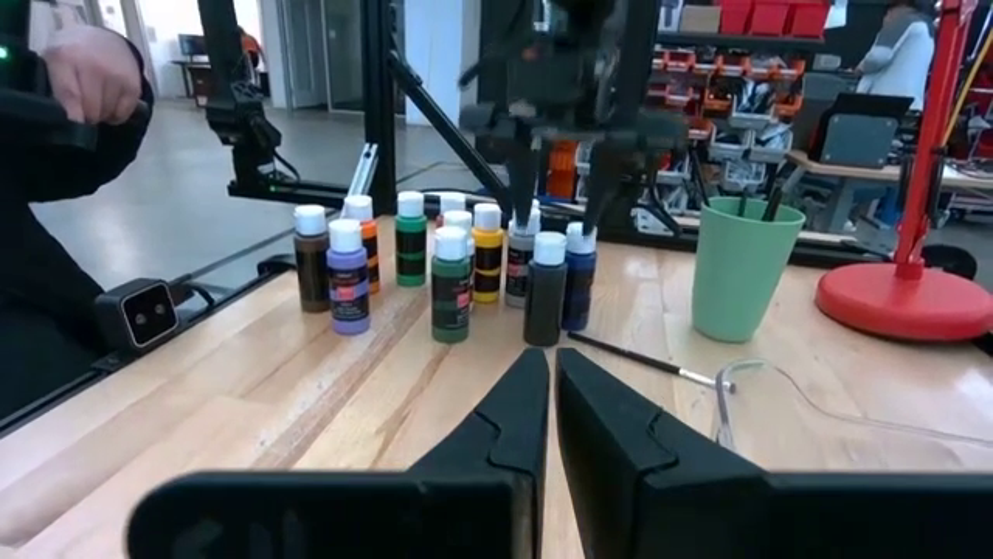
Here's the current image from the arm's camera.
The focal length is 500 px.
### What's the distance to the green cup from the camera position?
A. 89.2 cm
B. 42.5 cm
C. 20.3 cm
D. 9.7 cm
B. 42.5 cm

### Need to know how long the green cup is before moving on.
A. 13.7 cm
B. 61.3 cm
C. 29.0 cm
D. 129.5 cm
A. 13.7 cm

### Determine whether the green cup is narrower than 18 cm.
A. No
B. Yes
B. Yes

